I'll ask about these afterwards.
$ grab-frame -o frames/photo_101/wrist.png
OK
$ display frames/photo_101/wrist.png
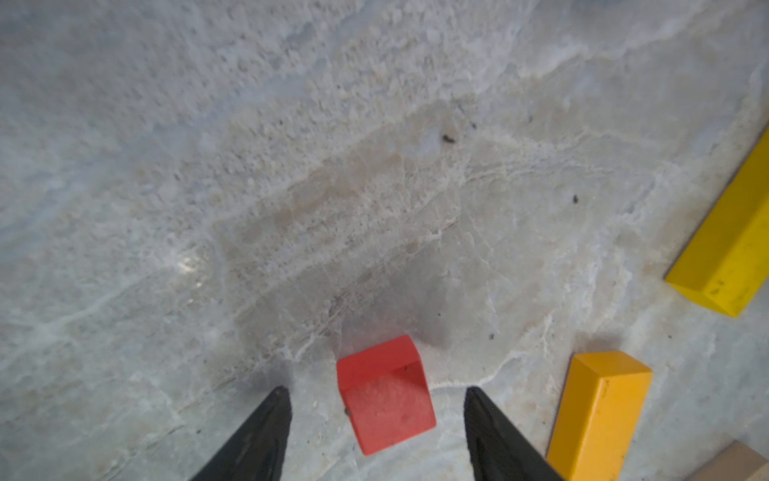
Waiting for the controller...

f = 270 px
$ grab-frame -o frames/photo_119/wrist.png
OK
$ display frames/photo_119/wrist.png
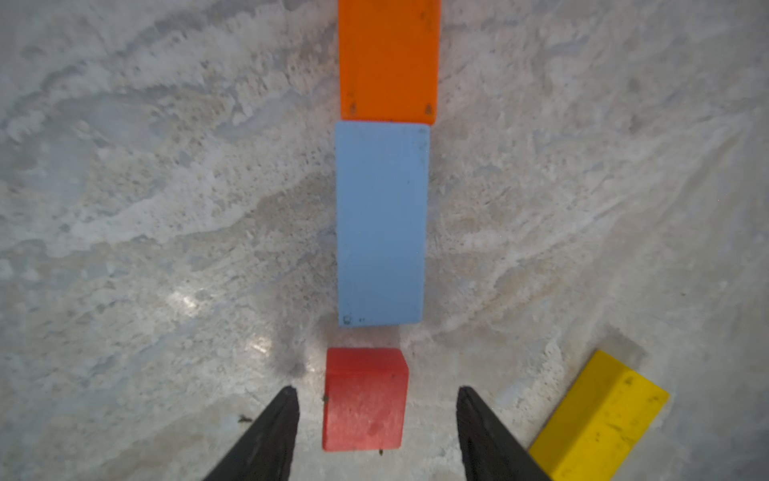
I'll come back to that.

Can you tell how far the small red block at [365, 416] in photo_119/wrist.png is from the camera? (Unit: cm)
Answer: 9.7 centimetres
